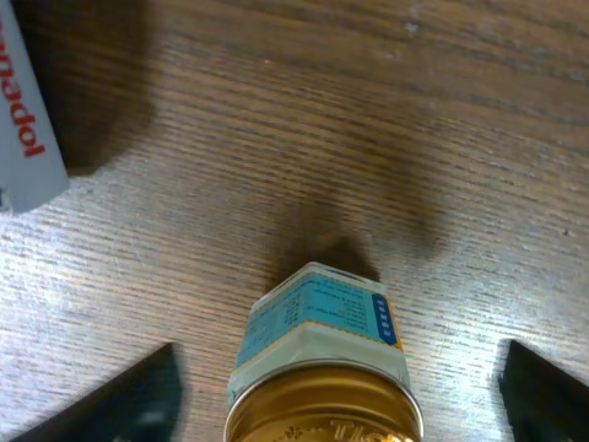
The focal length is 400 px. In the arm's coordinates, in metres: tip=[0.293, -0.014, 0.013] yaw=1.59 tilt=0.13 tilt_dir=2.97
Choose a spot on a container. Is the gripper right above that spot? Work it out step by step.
Container: pixel (317, 387)
Where the gripper would land: (339, 308)
Offset right in the picture ≈ -0.004 m
Offset up in the picture ≈ 0.012 m, ignoring height (the point only appears below the landing spot because of the viewpoint)
Picture right, in the arm's axes = (cos(yaw), sin(yaw)) = (cos(1.59), sin(1.59)) = (-0.019, 1.000)
Picture up, in the arm's axes = (-sin(yaw), cos(yaw)) = (-1.000, -0.019)
Move = offset right · picture right + offset up · picture up = -0.004 · (-0.019, 1.000) + 0.012 · (-1.000, -0.019) = (-0.012, -0.004) m
Target = tip + move = (0.293, -0.014) + (-0.012, -0.004) = (0.281, -0.018) m
Distance to move = √((-0.012)² + (-0.004)²) = 0.013 m
Lined up (within 0.02 m)? 0.013 < 0.02, so yes
